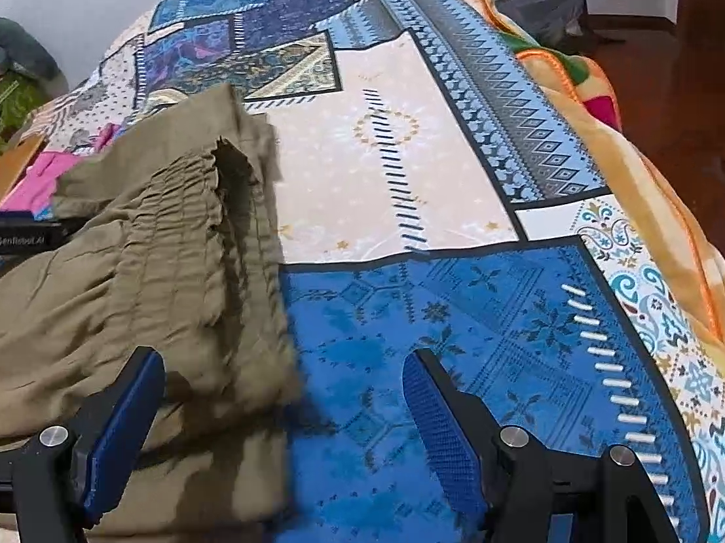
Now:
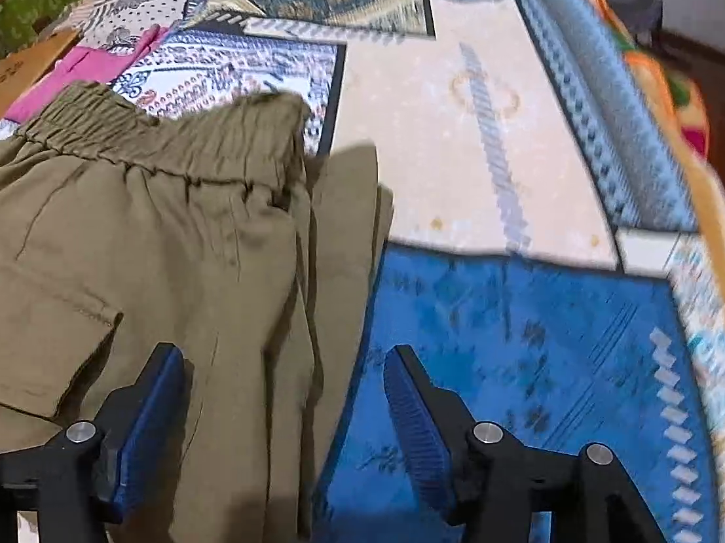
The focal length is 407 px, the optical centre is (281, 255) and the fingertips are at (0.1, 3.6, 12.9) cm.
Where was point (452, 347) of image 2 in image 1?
[360, 337]
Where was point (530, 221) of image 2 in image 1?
[427, 223]
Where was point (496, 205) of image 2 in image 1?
[396, 217]
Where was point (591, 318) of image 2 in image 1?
[495, 287]
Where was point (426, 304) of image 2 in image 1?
[335, 307]
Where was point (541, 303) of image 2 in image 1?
[442, 286]
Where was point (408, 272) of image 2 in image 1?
[319, 286]
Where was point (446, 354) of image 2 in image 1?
[355, 343]
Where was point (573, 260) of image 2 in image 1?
[471, 245]
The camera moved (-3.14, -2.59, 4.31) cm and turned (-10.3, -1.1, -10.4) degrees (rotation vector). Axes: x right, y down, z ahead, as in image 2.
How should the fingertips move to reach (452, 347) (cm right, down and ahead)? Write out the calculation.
In image 1: (360, 337)
Lens distortion: too large to triangulate
Depth by eye: about 15.0 cm
Right of the camera: about 6.9 cm
Down from the camera: about 3.7 cm
From the fingertips = (right, down, depth) - fingertips = (6.9, 3.7, 15.0) - (0.1, 3.6, 12.9) = (6.8, 0.1, 2.1) cm
Between the fingers? no
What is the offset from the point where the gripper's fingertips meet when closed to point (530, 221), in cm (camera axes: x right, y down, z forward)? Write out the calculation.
In image 1: (427, 223)
Lens distortion: too large to triangulate
Depth by eye: about 18.2 cm
Right of the camera: about 12.9 cm
Down from the camera: about -1.8 cm
From the fingertips = (right, down, depth) - fingertips = (12.9, -1.8, 18.2) - (0.1, 3.6, 12.9) = (12.8, -5.4, 5.3) cm
Between the fingers? no
